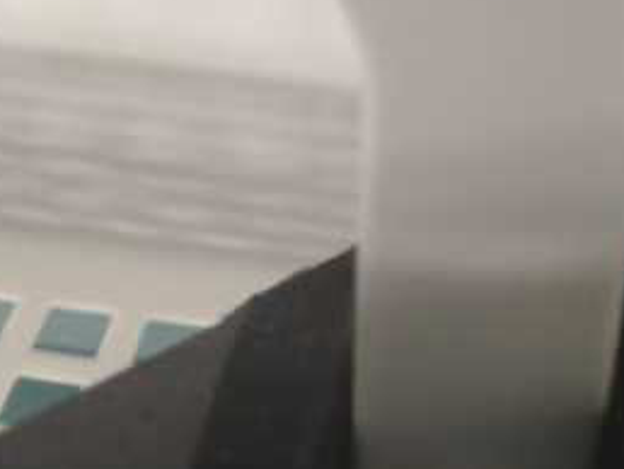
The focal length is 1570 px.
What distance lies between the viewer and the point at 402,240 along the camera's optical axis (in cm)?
10.9

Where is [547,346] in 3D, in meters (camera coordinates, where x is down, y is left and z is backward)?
(0.008, -0.017, -0.112)

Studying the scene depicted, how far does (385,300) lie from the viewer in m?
0.112

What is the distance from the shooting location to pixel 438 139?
105 mm

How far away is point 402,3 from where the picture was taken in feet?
0.329

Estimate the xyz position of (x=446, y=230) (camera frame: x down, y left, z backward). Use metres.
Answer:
(0.000, -0.009, -0.108)

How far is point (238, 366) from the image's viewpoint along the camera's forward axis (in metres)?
0.113

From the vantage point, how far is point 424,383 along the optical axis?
11.5 cm

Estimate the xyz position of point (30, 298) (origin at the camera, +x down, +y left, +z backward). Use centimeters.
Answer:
(1.0, 4.6, -25.9)

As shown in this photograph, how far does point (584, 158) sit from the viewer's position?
0.339ft

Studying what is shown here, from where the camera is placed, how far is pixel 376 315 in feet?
0.370

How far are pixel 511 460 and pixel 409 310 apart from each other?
0.015 metres

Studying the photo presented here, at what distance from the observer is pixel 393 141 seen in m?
0.105
